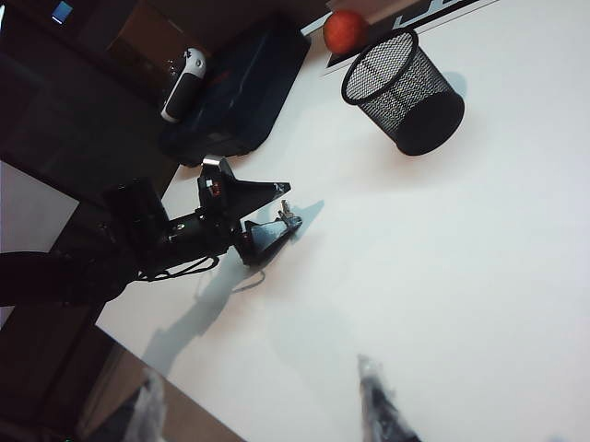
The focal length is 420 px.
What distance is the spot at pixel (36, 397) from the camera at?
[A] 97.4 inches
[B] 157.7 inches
A
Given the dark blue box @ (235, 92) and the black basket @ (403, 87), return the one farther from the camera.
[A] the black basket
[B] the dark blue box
B
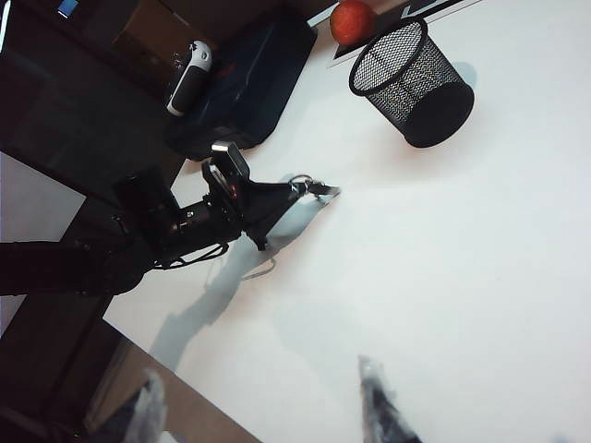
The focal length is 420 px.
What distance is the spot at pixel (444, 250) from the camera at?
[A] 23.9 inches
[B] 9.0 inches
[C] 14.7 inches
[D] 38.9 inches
C
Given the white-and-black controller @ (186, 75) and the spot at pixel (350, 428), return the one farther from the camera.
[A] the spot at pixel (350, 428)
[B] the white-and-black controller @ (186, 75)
B
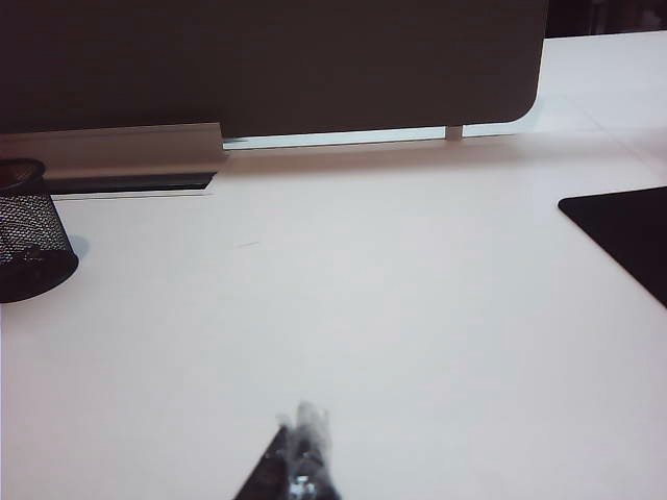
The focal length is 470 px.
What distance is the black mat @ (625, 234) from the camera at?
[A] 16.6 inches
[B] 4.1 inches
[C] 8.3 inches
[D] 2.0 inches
A
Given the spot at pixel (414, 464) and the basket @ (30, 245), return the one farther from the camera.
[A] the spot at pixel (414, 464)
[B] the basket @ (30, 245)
B
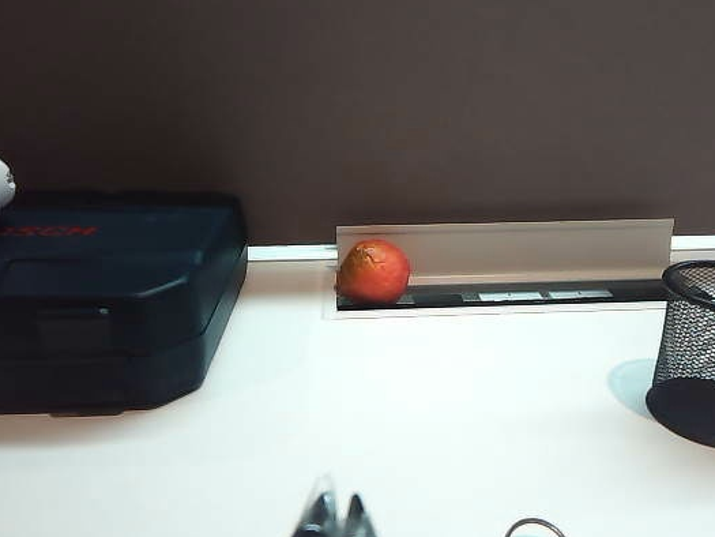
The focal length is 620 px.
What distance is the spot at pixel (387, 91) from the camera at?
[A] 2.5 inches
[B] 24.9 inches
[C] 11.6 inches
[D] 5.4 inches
B
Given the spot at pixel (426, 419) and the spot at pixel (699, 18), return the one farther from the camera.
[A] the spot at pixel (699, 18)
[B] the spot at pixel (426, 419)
A
